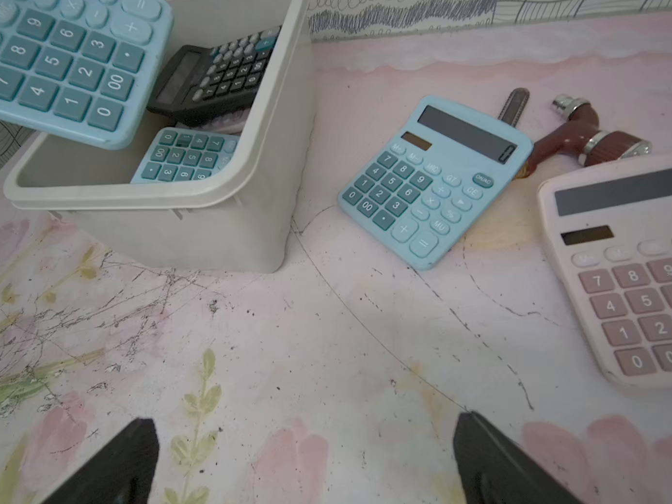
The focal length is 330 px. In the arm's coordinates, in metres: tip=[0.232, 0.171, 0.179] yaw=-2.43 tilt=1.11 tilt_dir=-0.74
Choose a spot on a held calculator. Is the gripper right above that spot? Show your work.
Held calculator: at (42, 48)
Going straight down, the gripper lands at: (359, 473)
Error right in the picture ≈ -0.152 m
Error up in the picture ≈ 0.190 m
Picture right, in the arm's axes = (cos(yaw), sin(yaw)) = (cos(-2.43), sin(-2.43)) = (-0.757, -0.653)
Picture up, in the arm's axes = (-sin(yaw), cos(yaw)) = (0.653, -0.757)
Move = error right · picture right + error up · picture up = -0.152 · (-0.757, -0.653) + 0.190 · (0.653, -0.757) = (0.239, -0.045) m
Goal = tip + move = (0.232, 0.171) + (0.239, -0.045) = (0.471, 0.126) m
Length of the move = √(0.239² + (-0.045)²) = 0.243 m
Lined up (within 0.02 m)? 0.243 ≥ 0.02, so no
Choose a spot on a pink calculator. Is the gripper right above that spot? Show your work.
Pink calculator: at (657, 275)
Going straight down, the gripper lands at: (359, 473)
Error right in the picture ≈ 0.216 m
Error up in the picture ≈ 0.105 m
Picture right, in the arm's axes = (cos(yaw), sin(yaw)) = (cos(-2.43), sin(-2.43)) = (-0.757, -0.653)
Picture up, in the arm's axes = (-sin(yaw), cos(yaw)) = (0.653, -0.757)
Move = error right · picture right + error up · picture up = 0.216 · (-0.757, -0.653) + 0.105 · (0.653, -0.757) = (-0.095, -0.221) m
Goal = tip + move = (0.232, 0.171) + (-0.095, -0.221) = (0.137, -0.050) m
Length of the move = √((-0.095)² + (-0.221)²) = 0.241 m
Lined up (within 0.02 m)? 0.241 ≥ 0.02, so no
